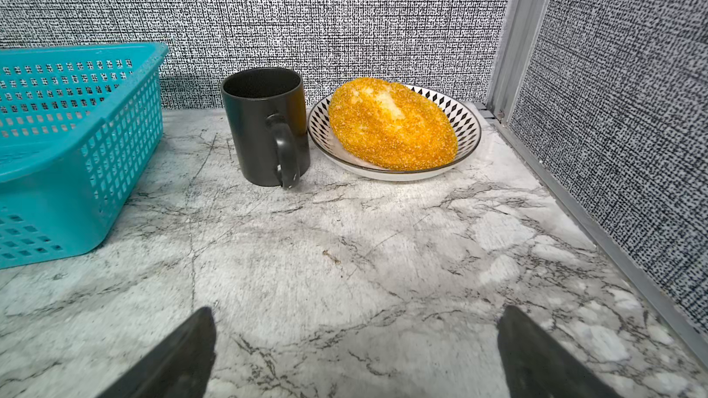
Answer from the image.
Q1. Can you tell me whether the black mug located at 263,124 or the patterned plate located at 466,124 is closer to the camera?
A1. the black mug

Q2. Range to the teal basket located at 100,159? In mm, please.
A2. 243mm

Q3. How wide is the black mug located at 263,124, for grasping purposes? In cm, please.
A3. 7.4cm

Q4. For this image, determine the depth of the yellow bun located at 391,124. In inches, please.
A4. 12.0in

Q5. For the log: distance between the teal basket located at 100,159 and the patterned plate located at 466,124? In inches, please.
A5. 14.7in

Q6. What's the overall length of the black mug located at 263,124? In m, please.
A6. 0.125m

